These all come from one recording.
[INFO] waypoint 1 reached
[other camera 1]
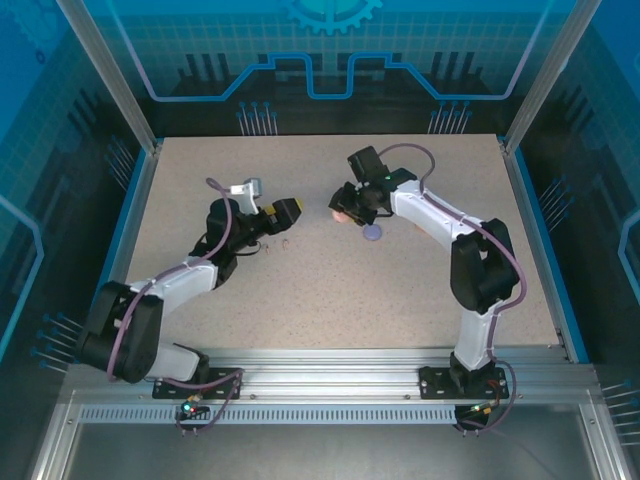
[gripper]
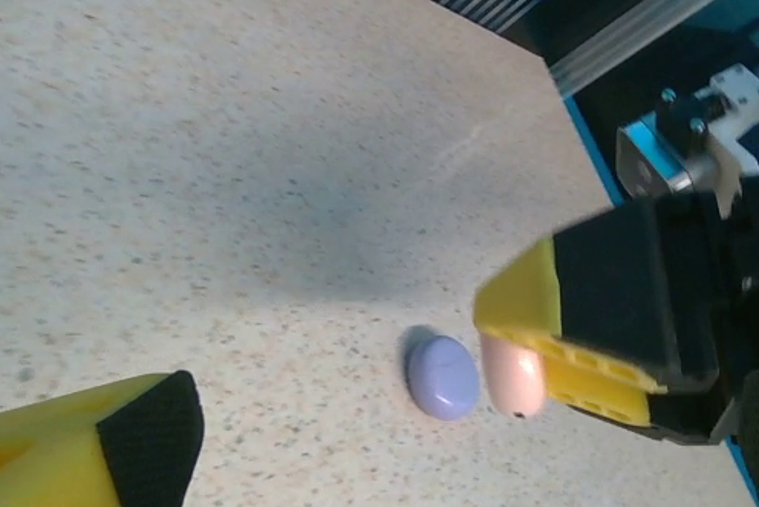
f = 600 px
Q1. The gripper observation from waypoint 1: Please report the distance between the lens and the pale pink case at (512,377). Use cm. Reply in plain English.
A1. The pale pink case at (512,377) sits 20.4 centimeters from the camera.

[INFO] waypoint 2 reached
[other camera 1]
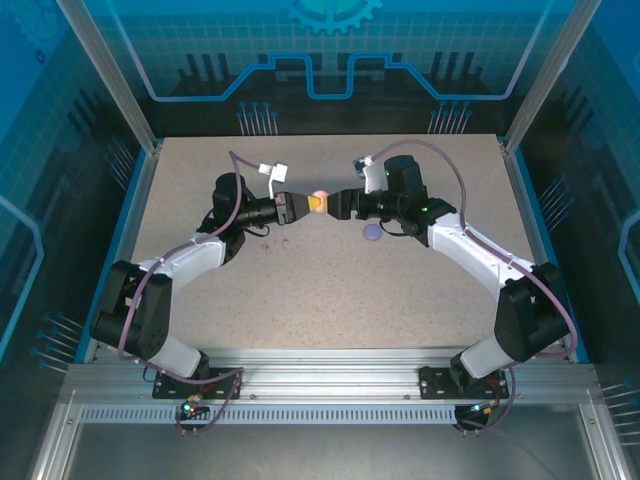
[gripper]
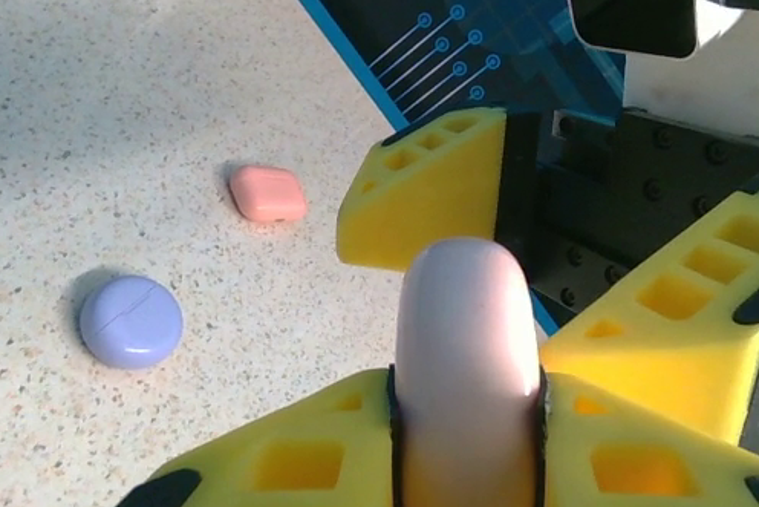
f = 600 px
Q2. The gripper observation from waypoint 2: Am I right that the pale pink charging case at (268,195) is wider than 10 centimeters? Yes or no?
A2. No.

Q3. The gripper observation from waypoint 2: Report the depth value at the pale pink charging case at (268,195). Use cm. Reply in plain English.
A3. The pale pink charging case at (268,195) is at a depth of 43.2 centimeters.

